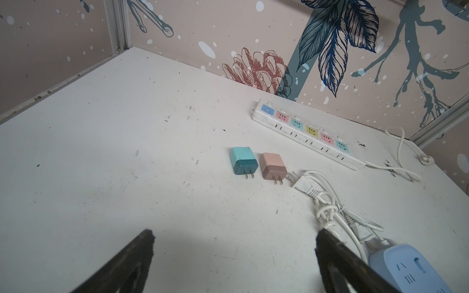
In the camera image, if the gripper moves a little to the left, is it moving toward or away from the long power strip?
away from
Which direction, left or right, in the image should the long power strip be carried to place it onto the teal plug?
left
